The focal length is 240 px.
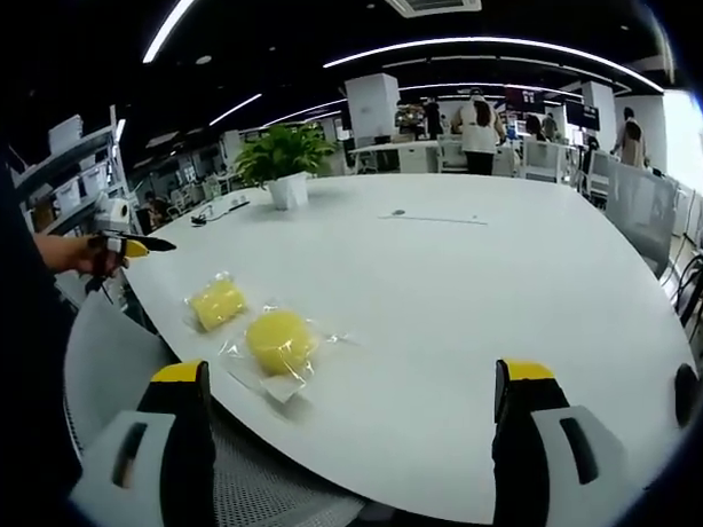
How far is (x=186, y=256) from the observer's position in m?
0.676

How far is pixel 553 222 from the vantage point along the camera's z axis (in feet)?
1.482

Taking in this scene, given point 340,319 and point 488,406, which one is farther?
point 340,319

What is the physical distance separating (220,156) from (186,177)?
3.646ft

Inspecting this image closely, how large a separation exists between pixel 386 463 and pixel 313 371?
135mm

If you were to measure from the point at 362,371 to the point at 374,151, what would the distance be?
379.0 cm

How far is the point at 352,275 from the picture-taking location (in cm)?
41.9

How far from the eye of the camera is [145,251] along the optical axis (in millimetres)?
328

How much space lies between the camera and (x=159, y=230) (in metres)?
1.262

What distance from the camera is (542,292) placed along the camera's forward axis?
279 millimetres

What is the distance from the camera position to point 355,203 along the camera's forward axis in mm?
794

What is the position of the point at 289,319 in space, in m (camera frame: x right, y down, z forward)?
(-0.075, 0.067, 0.281)

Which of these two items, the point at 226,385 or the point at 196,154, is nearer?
the point at 226,385

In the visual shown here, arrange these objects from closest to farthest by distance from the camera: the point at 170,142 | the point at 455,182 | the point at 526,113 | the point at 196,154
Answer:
the point at 455,182, the point at 526,113, the point at 170,142, the point at 196,154

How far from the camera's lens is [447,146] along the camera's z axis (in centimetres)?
269.2

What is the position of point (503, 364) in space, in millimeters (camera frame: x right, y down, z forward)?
(68, 46, 86)

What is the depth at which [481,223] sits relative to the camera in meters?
0.510

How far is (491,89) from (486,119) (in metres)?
4.759

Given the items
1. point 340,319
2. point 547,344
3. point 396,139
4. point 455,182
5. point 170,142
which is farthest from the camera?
point 170,142

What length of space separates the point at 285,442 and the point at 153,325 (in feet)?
1.293

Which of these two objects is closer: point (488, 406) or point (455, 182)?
point (488, 406)

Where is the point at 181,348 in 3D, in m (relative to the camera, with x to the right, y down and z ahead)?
(-0.277, 0.141, 0.305)

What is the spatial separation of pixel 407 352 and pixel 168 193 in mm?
6565
